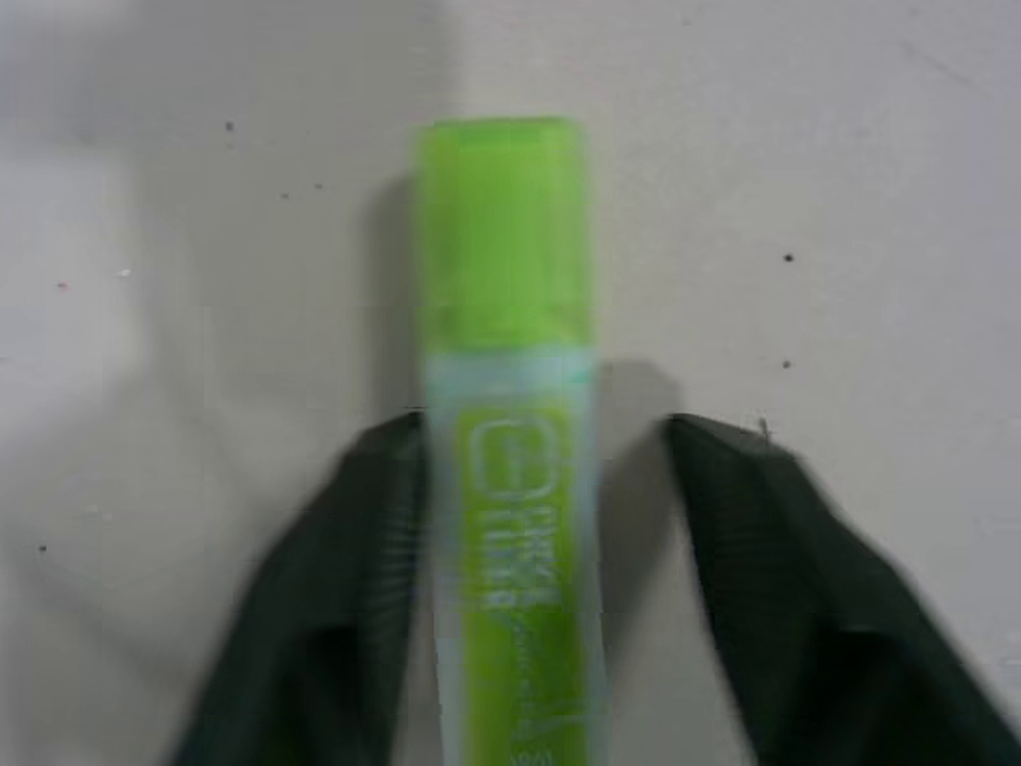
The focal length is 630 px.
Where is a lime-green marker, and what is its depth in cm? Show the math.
Location: (501, 184)
Edge pixels: (430, 447), (593, 440)
Apparent size = √((593 - 430)² + (447 - 440)²) = 163 px
Real size ≈ 2.3 cm
Distance from the camera = focal length × real size / apparent size = 630 × 2.3 / 163 = 8.9 cm
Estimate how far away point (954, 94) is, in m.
0.097
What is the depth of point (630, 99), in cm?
9.6
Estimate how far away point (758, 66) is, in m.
0.097
